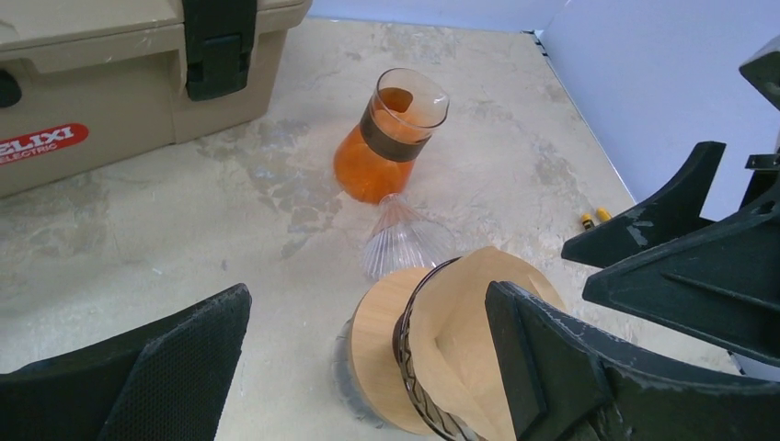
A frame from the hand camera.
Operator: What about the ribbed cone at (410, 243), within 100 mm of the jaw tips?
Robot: no
